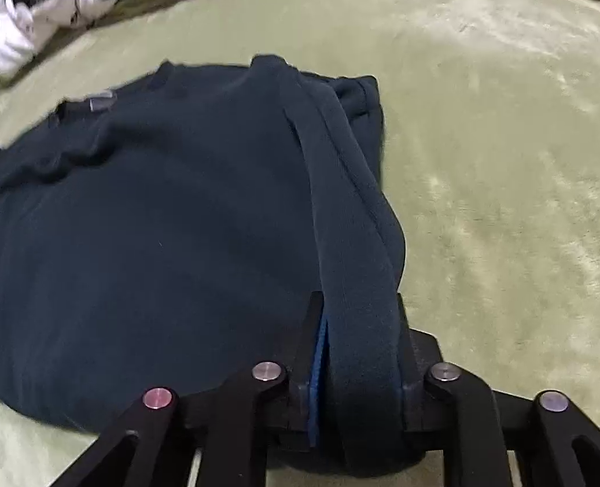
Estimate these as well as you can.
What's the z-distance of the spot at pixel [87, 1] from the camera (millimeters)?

486 mm

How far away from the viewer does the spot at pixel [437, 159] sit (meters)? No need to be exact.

0.22 m

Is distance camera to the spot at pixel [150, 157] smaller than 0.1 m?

no

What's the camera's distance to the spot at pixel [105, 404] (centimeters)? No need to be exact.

15 cm

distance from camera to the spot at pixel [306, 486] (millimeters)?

135 mm

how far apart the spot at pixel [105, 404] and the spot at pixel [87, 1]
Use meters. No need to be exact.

0.72 m

